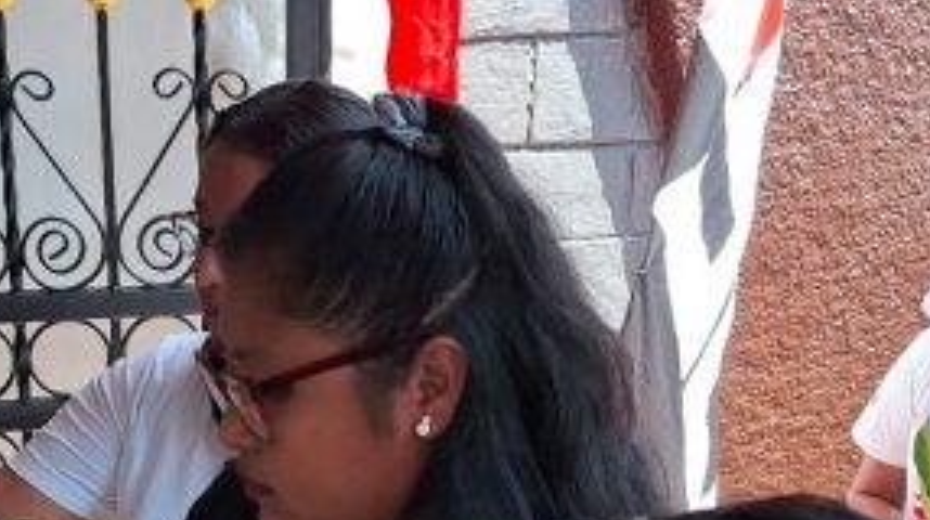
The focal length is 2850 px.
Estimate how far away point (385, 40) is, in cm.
301.1
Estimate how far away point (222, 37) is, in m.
3.046
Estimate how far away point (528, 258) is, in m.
1.554
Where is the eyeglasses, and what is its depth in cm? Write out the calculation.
Location: (281, 381)
Edges: (212, 401), (427, 336)
Span in pixels = sqrt((427 - 212)^2 + (401 - 336)^2) = 225 px
Real span ≈ 11.9 cm
Distance = focal length * real span / span in pixels = 2850 * 11.9 / 225 = 150.7 cm
